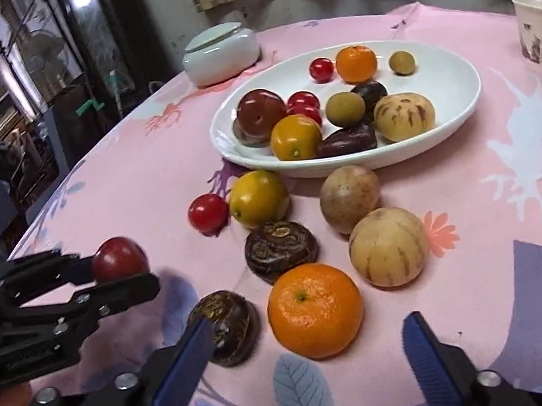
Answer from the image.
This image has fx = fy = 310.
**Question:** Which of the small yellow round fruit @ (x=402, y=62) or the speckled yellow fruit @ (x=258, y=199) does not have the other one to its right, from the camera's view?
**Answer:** the small yellow round fruit

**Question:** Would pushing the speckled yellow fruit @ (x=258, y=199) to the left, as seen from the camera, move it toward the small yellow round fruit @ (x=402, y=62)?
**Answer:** no

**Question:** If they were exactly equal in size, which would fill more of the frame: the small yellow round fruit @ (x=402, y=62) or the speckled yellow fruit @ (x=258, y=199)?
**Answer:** the speckled yellow fruit

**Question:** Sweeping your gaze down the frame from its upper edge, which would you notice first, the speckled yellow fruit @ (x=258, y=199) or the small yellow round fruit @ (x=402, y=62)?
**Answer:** the small yellow round fruit

